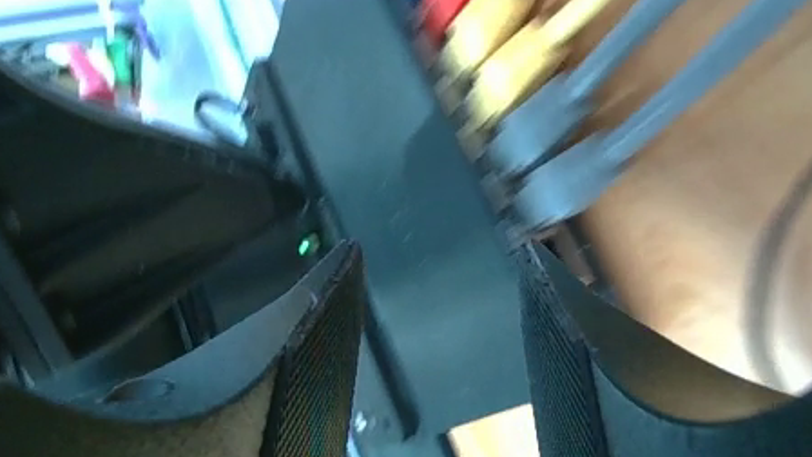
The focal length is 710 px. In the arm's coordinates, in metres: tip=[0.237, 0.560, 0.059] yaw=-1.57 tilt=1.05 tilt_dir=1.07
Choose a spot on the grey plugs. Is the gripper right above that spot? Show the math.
Grey plugs: at (555, 167)
Going straight down, the gripper lands at: (549, 212)
Offset right in the image ≈ 0.001 m
Offset up in the image ≈ 0.011 m
Image right, in the arm's axes = (cos(yaw), sin(yaw)) = (cos(-1.57), sin(-1.57)) = (0.001, -1.000)
Image up, in the arm's axes = (-sin(yaw), cos(yaw)) = (1.000, 0.001)
Move = offset right · image right + offset up · image up = 0.001 · (0.001, -1.000) + 0.011 · (1.000, 0.001) = (0.011, -0.001) m
New position = tip + move = (0.237, 0.560) + (0.011, -0.001) = (0.248, 0.559) m
Length of the move = √(0.011² + (-0.001)²) = 0.011 m
Lined up (within 0.02 m)? 0.011 < 0.02, so yes
